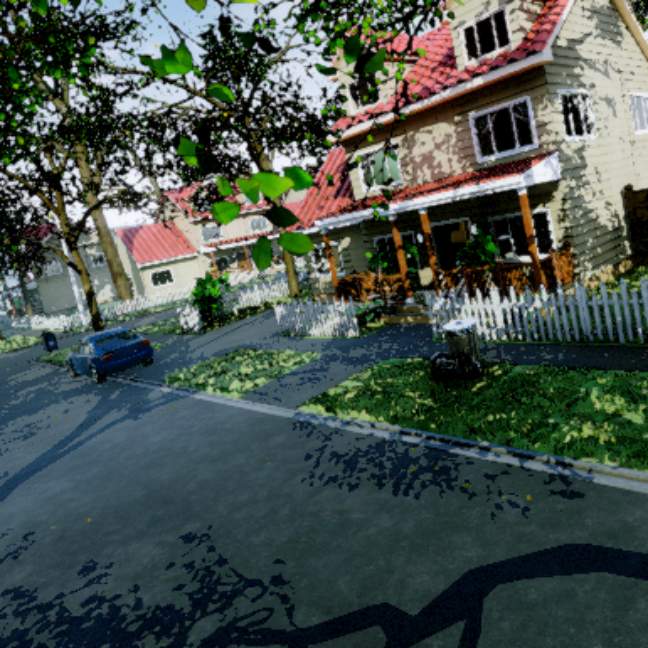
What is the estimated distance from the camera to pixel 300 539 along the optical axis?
256 inches

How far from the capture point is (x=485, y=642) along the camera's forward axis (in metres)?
4.34

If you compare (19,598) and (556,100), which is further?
(556,100)

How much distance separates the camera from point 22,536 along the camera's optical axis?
8637 millimetres

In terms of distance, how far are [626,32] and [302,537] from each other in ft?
60.2

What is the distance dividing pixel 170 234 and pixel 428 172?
38.4 meters

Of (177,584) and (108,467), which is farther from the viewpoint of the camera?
(108,467)

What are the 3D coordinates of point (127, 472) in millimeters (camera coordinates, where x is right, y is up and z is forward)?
(-3265, -2448, 10061)

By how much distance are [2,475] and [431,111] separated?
1375 centimetres

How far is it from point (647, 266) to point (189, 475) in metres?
13.5

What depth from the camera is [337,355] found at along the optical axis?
14061mm

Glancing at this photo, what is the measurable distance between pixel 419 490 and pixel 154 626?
309 cm

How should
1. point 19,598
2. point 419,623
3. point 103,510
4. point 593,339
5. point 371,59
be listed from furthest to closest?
point 593,339 → point 103,510 → point 19,598 → point 419,623 → point 371,59

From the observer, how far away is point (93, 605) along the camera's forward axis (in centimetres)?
642

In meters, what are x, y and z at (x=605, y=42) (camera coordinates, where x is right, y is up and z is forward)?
(8.62, 8.64, 14.74)

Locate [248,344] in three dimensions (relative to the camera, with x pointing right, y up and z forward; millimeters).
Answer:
(-2394, -563, 18626)

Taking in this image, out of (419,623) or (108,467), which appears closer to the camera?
(419,623)

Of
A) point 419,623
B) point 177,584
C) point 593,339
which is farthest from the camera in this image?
point 593,339

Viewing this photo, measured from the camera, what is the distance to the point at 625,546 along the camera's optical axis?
4849mm

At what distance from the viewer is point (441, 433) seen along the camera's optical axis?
8248 mm

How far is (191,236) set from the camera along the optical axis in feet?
165

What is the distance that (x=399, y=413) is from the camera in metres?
9.27

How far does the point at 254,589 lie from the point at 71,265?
22.0 meters
